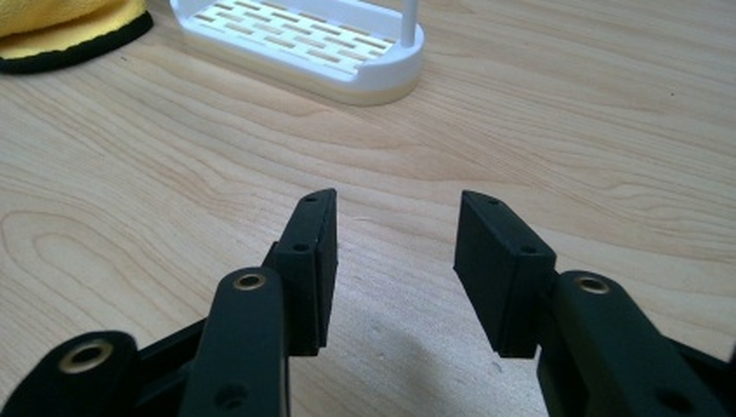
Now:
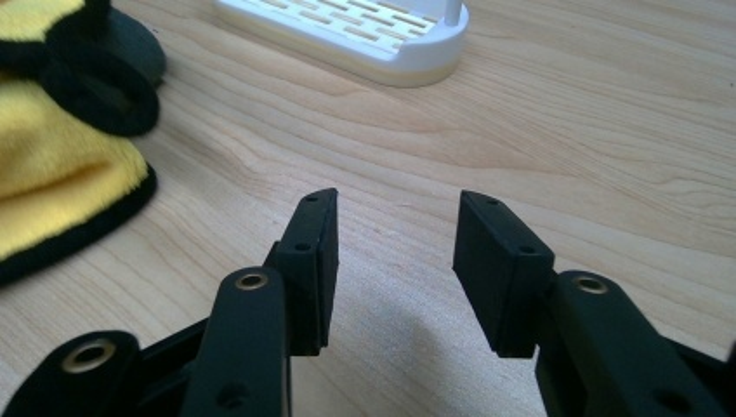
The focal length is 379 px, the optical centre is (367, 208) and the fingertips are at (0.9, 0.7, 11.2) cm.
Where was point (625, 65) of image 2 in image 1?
[575, 78]
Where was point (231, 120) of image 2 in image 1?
[197, 143]
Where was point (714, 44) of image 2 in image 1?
[655, 57]
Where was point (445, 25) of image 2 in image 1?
[401, 45]
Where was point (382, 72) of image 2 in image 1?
[345, 92]
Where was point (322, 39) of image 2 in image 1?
[286, 62]
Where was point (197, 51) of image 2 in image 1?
[164, 77]
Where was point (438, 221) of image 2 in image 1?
[396, 233]
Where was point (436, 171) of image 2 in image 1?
[396, 185]
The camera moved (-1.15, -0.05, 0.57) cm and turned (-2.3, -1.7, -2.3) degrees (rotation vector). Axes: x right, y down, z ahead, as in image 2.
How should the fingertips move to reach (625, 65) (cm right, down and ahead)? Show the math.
Same point in image 1: (575, 78)
Lens distortion: small
Corrected for the turn = (575, 78) rotated by (2.3, 1.7, 2.3) degrees = (599, 67)
Shift in x = 599 - 625 = -26 px
Pixels from centre = 599 - 367 = 232 px
Depth = (focal length * move right - pixels from centre * move ahead) / shift = (379 * (-1.15) - 232 * 0.57) / (-26) = (-435.85 - 132.24) / (-26) = -568.09 / (-26) = 21.8 cm
Right of the camera ~ 15.1 cm
Down from the camera ~ -8.3 cm
From the fingertips = (right, down, depth) - fingertips = (15.1, -8.3, 21.8) - (0.9, 0.7, 11.2) = (14.2, -9.0, 10.6) cm
Between the fingers? no
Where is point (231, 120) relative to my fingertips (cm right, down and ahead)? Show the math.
Same point in image 1: (197, 143)
Lens distortion: small
Corrected for the turn = (197, 143) rotated by (2.3, 1.7, 2.3) degrees = (212, 122)
Shift in x = 212 - 231 = -19 px
Pixels from centre = 212 - 367 = -155 px
Depth = (focal length * move right - pixels from centre * move ahead) / shift = (379 * (-1.15) - (-155) * 0.57) / (-19) = (-435.85 - (-88.35)) / (-19) = -347.5 / (-19) = 18.3 cm
Right of the camera = (x - centre x) * depth / focal length = (231 - 367) * 18.3 / 379 = -6.6 cm
Down from the camera = (y - centre y) * depth / focal length = (120 - 208) * 18.3 / 379 = -4.2 cm
From the fingertips = (right, down, depth) - fingertips = (-6.6, -4.2, 18.3) - (0.9, 0.7, 11.2) = (-7.5, -4.9, 7.1) cm
Between the fingers? no
